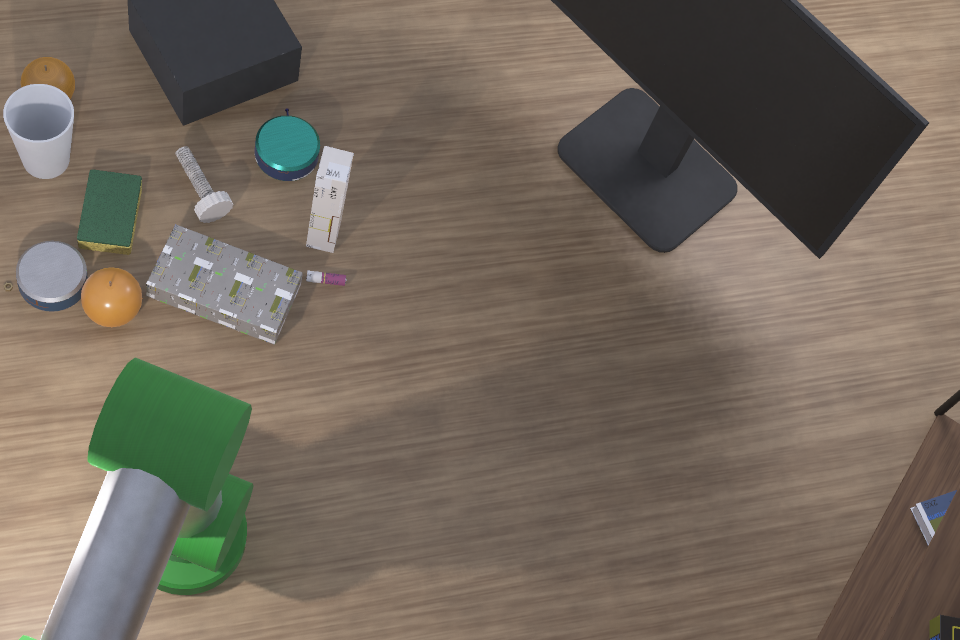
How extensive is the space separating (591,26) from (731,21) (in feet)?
0.88

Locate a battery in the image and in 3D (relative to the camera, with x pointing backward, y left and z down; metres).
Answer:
(326, 278), at (-2.054, 0.197, -0.053)

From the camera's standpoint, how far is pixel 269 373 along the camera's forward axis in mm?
2002

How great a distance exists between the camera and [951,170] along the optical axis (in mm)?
2303

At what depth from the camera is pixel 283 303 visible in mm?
2003

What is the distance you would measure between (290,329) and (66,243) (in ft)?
0.97

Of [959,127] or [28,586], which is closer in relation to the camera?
[28,586]

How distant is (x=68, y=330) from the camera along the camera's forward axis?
1.98m

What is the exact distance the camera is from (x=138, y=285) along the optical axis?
196.9cm

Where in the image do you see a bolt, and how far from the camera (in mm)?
(210, 199), 2035 mm

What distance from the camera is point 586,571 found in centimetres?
196.4

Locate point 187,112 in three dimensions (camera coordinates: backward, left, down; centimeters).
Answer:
(-210.0, 38.4, -27.2)

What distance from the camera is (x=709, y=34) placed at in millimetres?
1926

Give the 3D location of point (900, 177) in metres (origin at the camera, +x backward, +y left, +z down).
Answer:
(-2.284, -0.600, -0.203)

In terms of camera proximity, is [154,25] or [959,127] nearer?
[154,25]

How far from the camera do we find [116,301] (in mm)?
1940

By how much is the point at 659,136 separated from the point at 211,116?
601mm

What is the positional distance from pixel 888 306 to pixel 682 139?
14.66 inches

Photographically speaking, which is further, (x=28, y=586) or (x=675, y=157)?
(x=675, y=157)
